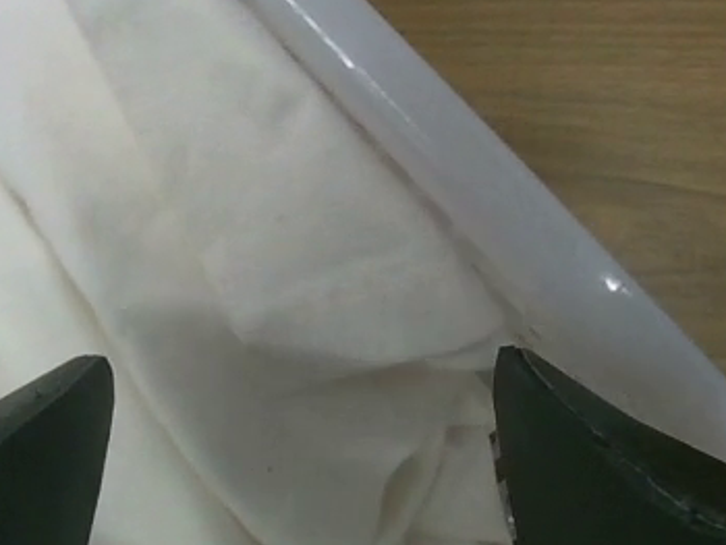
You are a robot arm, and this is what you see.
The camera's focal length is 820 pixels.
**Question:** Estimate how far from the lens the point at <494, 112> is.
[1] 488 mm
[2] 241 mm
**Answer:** 2

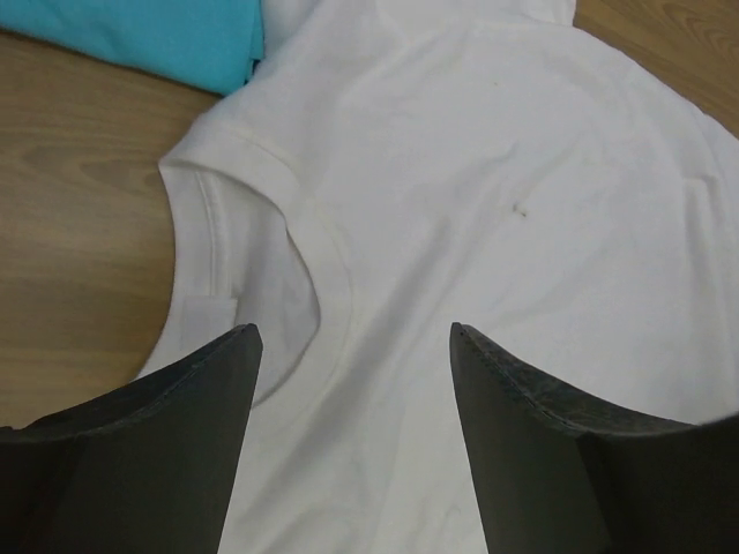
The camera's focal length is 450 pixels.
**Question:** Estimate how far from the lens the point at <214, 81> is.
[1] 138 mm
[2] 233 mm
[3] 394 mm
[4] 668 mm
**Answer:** 2

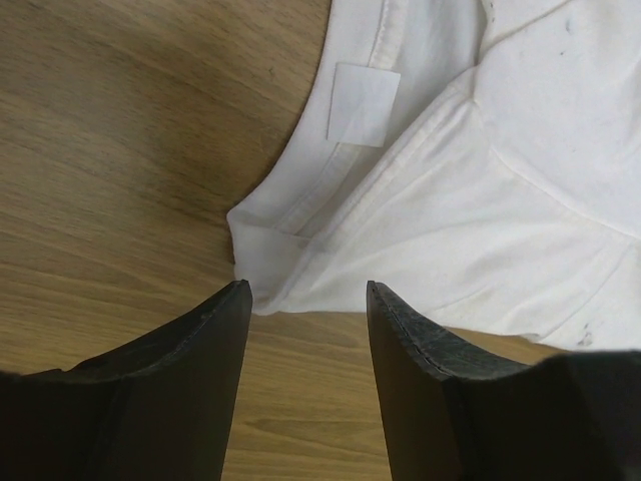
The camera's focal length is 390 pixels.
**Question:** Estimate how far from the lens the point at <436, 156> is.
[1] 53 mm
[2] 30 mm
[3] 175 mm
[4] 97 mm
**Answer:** 3

